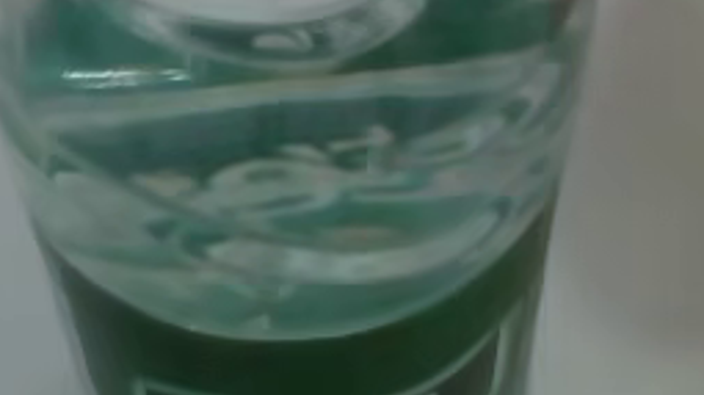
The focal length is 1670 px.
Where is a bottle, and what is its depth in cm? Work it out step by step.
Location: (280, 252)
Edge pixels: (12, 165), (564, 165)
Span in pixels = 564 - 12 = 552 px
Actual span ~ 5.5 cm
Depth = focal length * actual span / span in pixels = 1670 * 5.5 / 552 = 16.6 cm
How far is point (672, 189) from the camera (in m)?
0.27
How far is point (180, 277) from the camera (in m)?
0.16
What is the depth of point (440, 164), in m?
0.15
